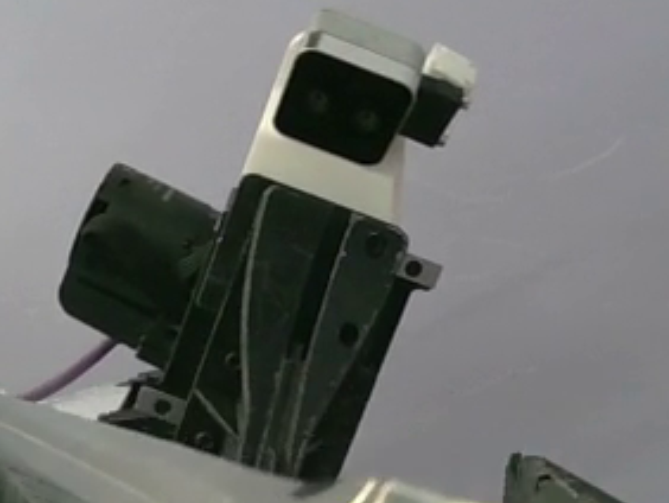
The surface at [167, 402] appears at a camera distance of 33.7 cm.
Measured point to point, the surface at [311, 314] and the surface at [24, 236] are 48.3 cm apart.
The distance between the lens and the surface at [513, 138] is 71.8 cm.
